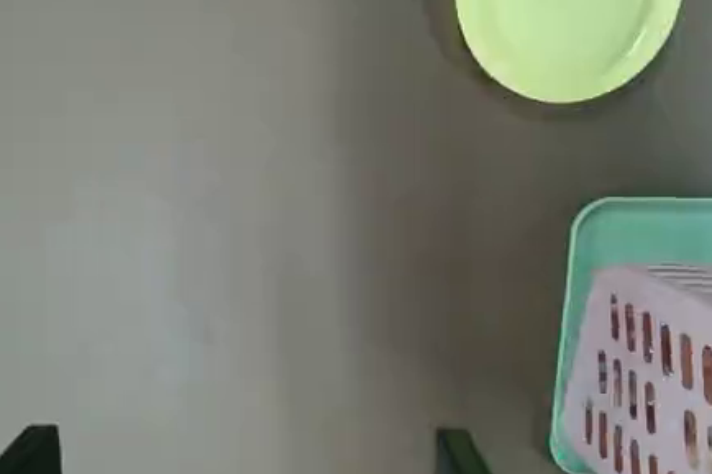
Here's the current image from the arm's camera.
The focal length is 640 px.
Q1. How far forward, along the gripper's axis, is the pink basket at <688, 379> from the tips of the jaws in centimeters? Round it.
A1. 21 cm

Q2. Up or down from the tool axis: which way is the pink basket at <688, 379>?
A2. down

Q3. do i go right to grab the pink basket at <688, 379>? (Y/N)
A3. Y

